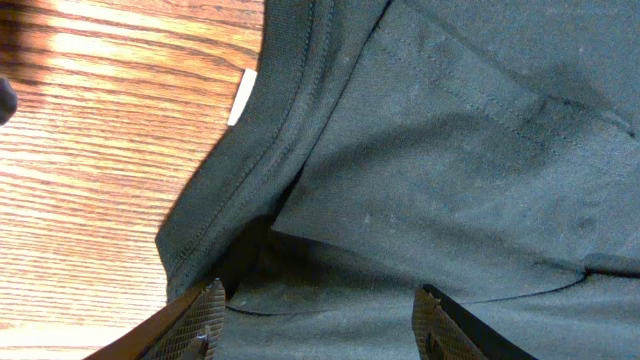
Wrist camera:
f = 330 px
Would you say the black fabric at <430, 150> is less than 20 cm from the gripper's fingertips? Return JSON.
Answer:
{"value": true}
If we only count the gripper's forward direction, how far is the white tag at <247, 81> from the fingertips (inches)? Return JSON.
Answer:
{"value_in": 3.0}
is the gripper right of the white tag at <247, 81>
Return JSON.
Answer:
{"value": true}
